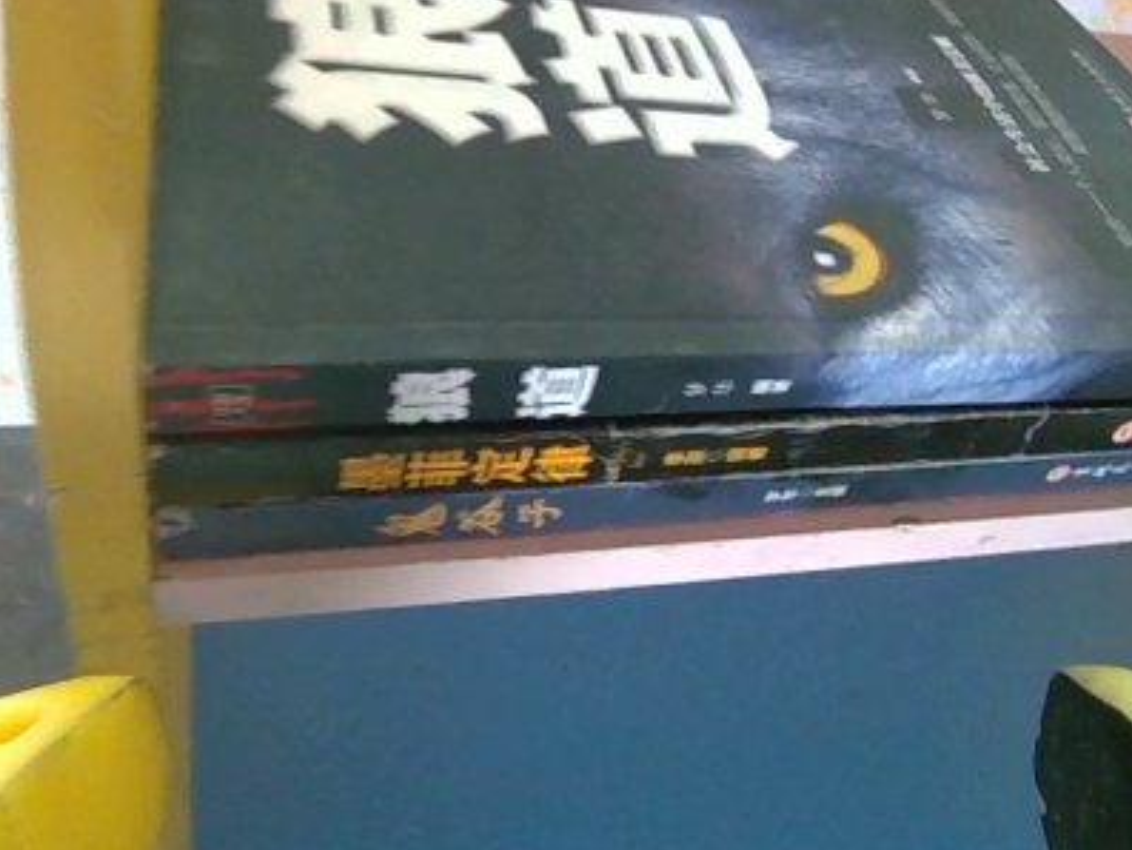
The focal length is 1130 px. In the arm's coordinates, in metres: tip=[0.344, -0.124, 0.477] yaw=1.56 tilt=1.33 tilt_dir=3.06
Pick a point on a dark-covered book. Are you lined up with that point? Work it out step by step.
Dark-covered book: pixel (232, 469)
Going straight down, the gripper lands at: (536, 839)
Error right in the picture: about -0.041 m
Error up in the picture: about 0.055 m
Picture right, in the arm's axes = (cos(yaw), sin(yaw)) = (cos(1.56), sin(1.56)) = (0.011, 1.000)
Picture up, in the arm's axes = (-sin(yaw), cos(yaw)) = (-1.000, 0.011)
Move = error right * picture right + error up * picture up = -0.041 * (0.011, 1.000) + 0.055 * (-1.000, 0.011) = (-0.055, -0.040) m
Target = tip + move = (0.344, -0.124) + (-0.055, -0.040) = (0.289, -0.164) m
Length of the move = sqrt((-0.055)^2 + (-0.040)^2) = 0.068 m
Lined up (within 0.02 m)? 0.068 >= 0.02, so no
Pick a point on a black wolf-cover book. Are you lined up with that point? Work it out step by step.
Black wolf-cover book: pixel (523, 146)
Going straight down, the gripper lands at: (536, 839)
Error right in the picture: about -0.007 m
Error up in the picture: about 0.109 m
Picture right, in the arm's axes = (cos(yaw), sin(yaw)) = (cos(1.56), sin(1.56)) = (0.011, 1.000)
Picture up, in the arm's axes = (-sin(yaw), cos(yaw)) = (-1.000, 0.011)
Move = error right * picture right + error up * picture up = -0.007 * (0.011, 1.000) + 0.109 * (-1.000, 0.011) = (-0.109, -0.006) m
Target = tip + move = (0.344, -0.124) + (-0.109, -0.006) = (0.235, -0.130) m
Length of the move = sqrt((-0.109)^2 + (-0.006)^2) = 0.109 m
Lined up (within 0.02 m)? 0.109 >= 0.02, so no
